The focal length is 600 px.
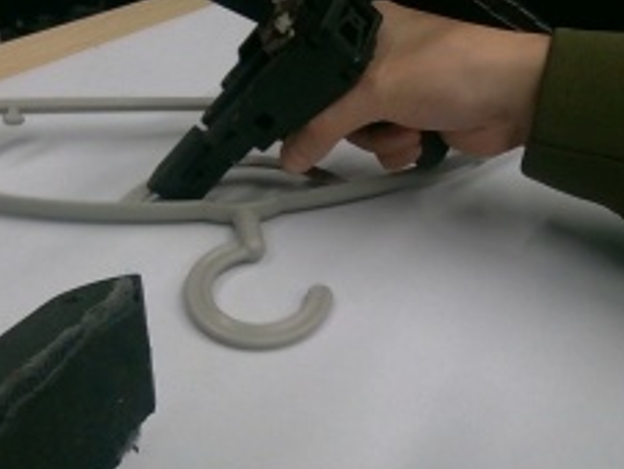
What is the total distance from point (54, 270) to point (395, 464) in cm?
17.8

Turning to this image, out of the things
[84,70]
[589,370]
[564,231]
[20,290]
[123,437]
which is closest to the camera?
[123,437]

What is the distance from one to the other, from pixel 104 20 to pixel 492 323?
18.63 inches

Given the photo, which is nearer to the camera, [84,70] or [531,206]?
[531,206]

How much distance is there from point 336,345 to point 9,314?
0.453 ft

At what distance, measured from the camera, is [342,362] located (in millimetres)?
254

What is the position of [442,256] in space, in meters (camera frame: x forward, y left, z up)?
(0.310, -0.069, -0.012)

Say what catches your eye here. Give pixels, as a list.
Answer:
- hanger (253, 331)

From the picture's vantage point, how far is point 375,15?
269 mm

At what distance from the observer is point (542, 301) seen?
0.287 meters

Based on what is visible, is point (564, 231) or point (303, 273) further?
point (564, 231)

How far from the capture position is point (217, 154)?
0.994 feet

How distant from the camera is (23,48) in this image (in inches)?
20.74

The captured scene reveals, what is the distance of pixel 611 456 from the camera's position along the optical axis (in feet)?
0.723

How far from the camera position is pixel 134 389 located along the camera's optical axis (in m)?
0.086

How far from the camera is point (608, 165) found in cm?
26.1

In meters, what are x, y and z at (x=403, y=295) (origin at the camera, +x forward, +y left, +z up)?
(0.287, -0.045, -0.029)

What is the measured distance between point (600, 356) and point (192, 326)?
184mm
